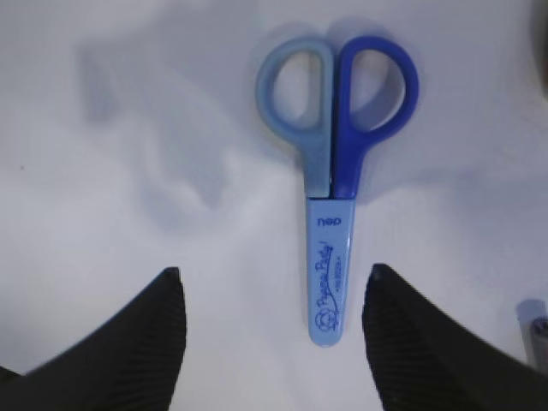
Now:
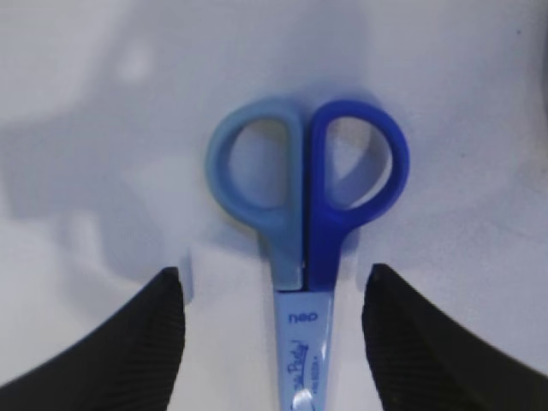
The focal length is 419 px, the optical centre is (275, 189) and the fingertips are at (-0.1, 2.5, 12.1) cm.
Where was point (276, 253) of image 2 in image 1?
[309, 165]
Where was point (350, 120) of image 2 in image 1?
[372, 53]
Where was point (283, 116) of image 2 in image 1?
[319, 49]
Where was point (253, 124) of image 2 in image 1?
[294, 56]
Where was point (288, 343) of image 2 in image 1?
[317, 244]
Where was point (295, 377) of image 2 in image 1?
[321, 275]
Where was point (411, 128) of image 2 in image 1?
[422, 64]
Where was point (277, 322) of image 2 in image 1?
[308, 224]
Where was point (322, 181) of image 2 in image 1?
[348, 105]
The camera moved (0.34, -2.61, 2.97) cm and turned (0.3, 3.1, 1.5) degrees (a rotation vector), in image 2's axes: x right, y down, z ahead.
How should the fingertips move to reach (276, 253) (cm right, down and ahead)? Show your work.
Same point in image 1: (309, 165)
Lens distortion: small
Without the rotation = (309, 165) rotated by (-0.3, -3.1, -1.5) degrees = (286, 167)
Parallax in y = 167 - 253 = -86 px
Pixels from centre = 167 - 189 = -22 px
Depth = (focal length * move down - pixels from centre * move ahead) / parallax = (419 * (-2.61) - (-22) * 2.97) / (-86) = (-1093.59 - (-65.34)) / (-86) = -1028.25 / (-86) = 12.0 cm
Right of the camera = (x - centre x) * depth / focal length = (276 - 275) * 12.0 / 419 = 0.0 cm
Down from the camera = (y - centre y) * depth / focal length = (253 - 189) * 12.0 / 419 = 1.8 cm
Offset = (right, down, depth) - fingertips = (0.0, 1.8, 12.0) - (-0.1, 2.5, 12.1) = (0.1, -0.7, -0.1) cm
Between the fingers? yes
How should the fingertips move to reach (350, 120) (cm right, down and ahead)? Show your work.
Same point in image 1: (372, 53)
Lens distortion: small
Without the rotation = (372, 53) rotated by (-0.3, -3.1, -1.5) degrees = (345, 55)
Parallax in y = 55 - 120 = -65 px
Pixels from centre = 55 - 189 = -134 px
Depth = (focal length * move down - pixels from centre * move ahead) / parallax = (419 * (-2.61) - (-134) * 2.97) / (-65) = (-1093.59 - (-397.98)) / (-65) = -695.61 / (-65) = 10.7 cm
Right of the camera = (x - centre x) * depth / focal length = (350 - 275) * 10.7 / 419 = 1.9 cm
Down from the camera = (y - centre y) * depth / focal length = (120 - 189) * 10.7 / 419 = -1.8 cm
Offset = (right, down, depth) - fingertips = (1.9, -1.8, 10.7) - (-0.1, 2.5, 12.1) = (2.0, -4.3, -1.4) cm
Between the fingers? no
